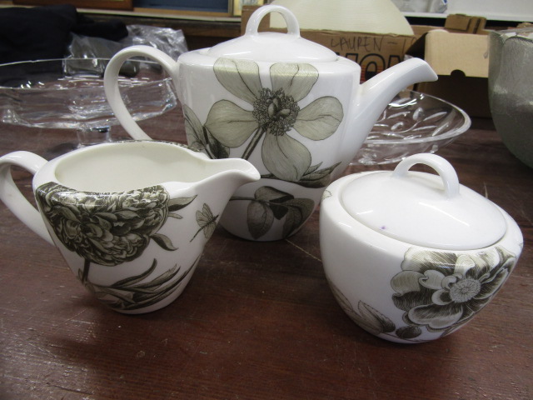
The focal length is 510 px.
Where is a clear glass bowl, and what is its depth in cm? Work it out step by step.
Pixel: (411, 128)
Edge pixels: (351, 162), (460, 109)
Size in pixels = √((460 − 351)² + (162 − 109)²) = 121 px
Real size ≈ 11.9 cm
Depth = focal length × real size ÷ size in pixels = 510 × 11.9 ÷ 121 = 50.2 cm
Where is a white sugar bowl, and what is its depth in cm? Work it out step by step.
Pixel: (413, 249)
Edge pixels: (320, 232), (513, 267)
Size in pixels = √((513 − 320)² + (267 − 232)²) = 196 px
Real size ≈ 10.3 cm
Depth = focal length × real size ÷ size in pixels = 510 × 10.3 ÷ 196 = 26.8 cm
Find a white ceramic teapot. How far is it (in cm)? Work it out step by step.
Pixel: (274, 116)
Edge pixels: (107, 93), (369, 128)
Size in pixels = √((369 − 107)² + (128 − 93)²) = 264 px
Real size ≈ 16.8 cm
Depth = focal length × real size ÷ size in pixels = 510 × 16.8 ÷ 264 = 32.5 cm
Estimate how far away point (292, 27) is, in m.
0.35
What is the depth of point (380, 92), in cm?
34.0
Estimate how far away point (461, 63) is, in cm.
54.8
